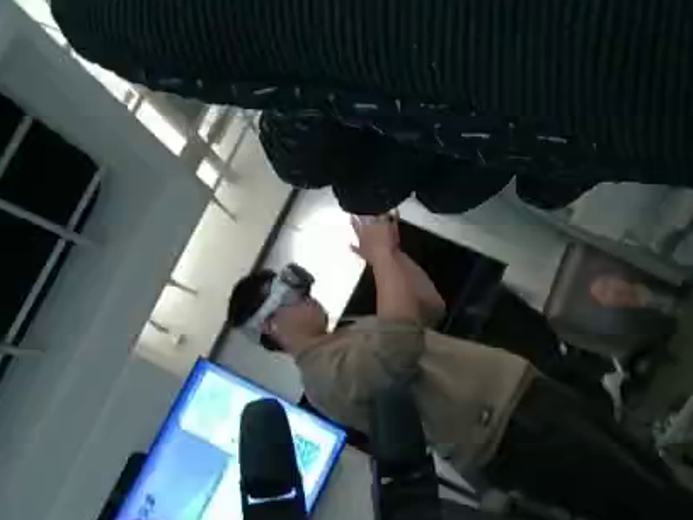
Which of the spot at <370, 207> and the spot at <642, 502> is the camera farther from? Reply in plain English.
It's the spot at <642, 502>.
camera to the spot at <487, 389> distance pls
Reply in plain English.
I'd say 51.2 inches.
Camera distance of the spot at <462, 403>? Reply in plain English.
About 51.1 inches from the camera.
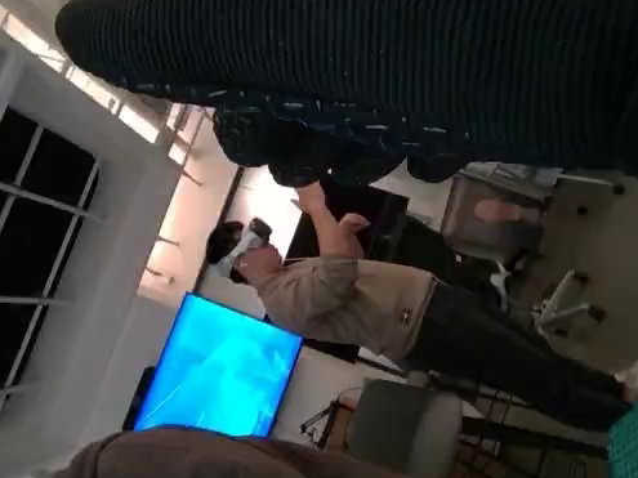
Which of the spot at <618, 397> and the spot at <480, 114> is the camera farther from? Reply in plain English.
It's the spot at <618, 397>.
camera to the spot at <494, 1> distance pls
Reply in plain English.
I'd say 2.6 inches.
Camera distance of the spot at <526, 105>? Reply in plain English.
About 2.6 inches from the camera.
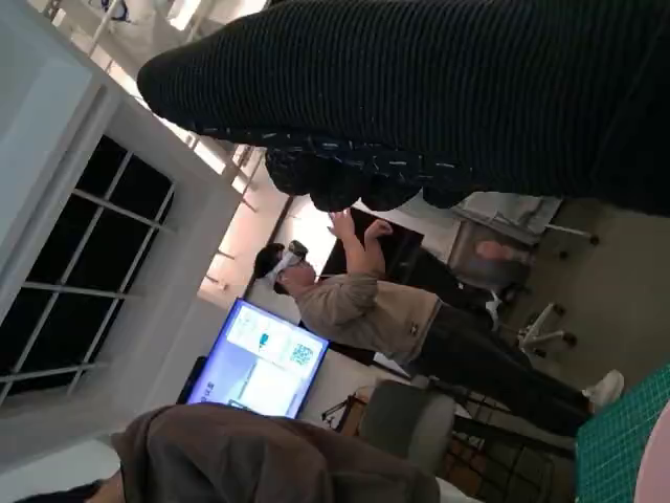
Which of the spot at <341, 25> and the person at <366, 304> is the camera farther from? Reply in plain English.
It's the person at <366, 304>.
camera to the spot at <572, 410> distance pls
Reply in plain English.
I'd say 52.2 inches.
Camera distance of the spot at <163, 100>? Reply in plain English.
About 3.4 inches from the camera.
